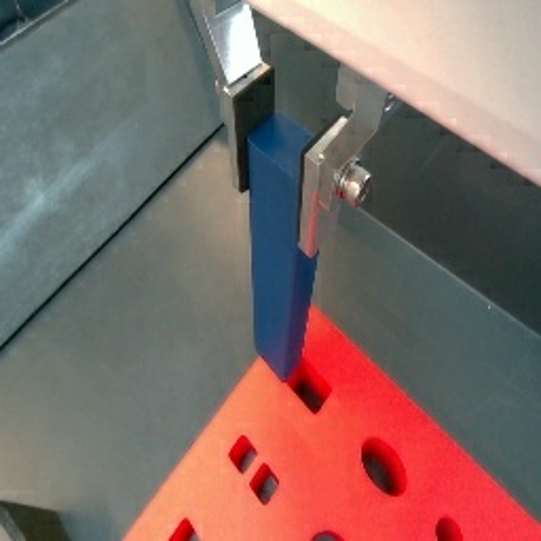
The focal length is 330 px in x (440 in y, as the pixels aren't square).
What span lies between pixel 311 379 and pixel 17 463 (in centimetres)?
29.9

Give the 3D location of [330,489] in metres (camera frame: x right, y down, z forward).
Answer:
(0.051, 0.126, 0.251)

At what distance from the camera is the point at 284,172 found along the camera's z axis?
126 mm

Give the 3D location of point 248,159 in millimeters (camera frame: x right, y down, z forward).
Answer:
(-7, -35, 139)

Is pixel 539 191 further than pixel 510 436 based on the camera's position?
No

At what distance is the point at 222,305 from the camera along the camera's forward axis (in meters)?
0.38

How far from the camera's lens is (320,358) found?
295 mm

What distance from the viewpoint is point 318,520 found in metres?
0.24

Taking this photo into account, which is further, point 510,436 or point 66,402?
point 66,402

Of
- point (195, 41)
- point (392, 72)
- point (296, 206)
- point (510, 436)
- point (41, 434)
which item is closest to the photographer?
point (392, 72)

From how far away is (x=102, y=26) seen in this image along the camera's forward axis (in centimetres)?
42.9

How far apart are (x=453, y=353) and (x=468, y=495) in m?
0.12

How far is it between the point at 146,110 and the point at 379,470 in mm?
432

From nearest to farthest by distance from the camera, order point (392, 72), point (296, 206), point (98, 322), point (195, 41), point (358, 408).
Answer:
point (392, 72) < point (296, 206) < point (358, 408) < point (98, 322) < point (195, 41)

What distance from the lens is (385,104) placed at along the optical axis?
0.10 m

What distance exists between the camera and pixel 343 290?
37.6 cm

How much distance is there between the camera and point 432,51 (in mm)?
64

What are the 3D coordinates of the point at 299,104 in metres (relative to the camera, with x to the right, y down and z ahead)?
(0.044, -0.158, 0.418)

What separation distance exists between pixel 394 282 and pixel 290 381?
0.520 ft

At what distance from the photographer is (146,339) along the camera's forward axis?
372 millimetres

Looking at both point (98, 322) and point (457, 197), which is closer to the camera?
point (457, 197)

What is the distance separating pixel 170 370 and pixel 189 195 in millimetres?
190

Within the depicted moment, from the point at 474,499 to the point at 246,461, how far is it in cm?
18.0
